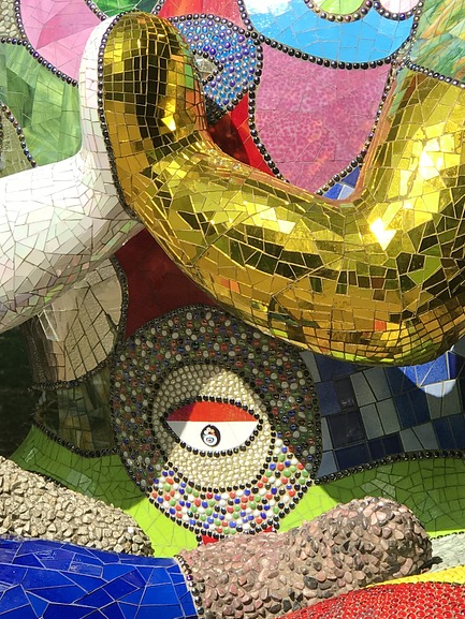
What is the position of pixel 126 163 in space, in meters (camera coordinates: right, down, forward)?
(-0.19, -0.26, 2.80)

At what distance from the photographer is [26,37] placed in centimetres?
327

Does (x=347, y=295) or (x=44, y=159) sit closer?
(x=347, y=295)

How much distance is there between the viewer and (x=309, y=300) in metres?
2.71

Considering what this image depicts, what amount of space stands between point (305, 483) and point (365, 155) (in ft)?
2.24

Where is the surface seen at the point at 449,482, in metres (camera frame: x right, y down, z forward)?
(0.44, 0.35, 3.22)

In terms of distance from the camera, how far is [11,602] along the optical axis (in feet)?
9.76

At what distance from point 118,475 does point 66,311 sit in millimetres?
363

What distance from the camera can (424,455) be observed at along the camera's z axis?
3.21m

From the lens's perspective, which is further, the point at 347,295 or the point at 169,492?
the point at 169,492

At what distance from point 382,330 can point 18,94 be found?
39.6 inches

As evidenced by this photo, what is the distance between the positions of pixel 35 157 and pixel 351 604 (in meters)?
1.11

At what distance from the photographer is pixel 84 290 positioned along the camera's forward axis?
10.9 feet

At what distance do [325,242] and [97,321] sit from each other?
0.78 metres

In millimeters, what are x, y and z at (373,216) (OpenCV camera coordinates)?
(242, -161, 2711)

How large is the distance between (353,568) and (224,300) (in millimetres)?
588

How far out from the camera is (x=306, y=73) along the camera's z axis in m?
3.10

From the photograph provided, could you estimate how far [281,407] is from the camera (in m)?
3.19

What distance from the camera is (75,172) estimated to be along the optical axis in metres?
2.91

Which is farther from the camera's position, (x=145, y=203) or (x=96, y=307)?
(x=96, y=307)

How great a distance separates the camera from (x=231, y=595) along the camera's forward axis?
3.08 metres
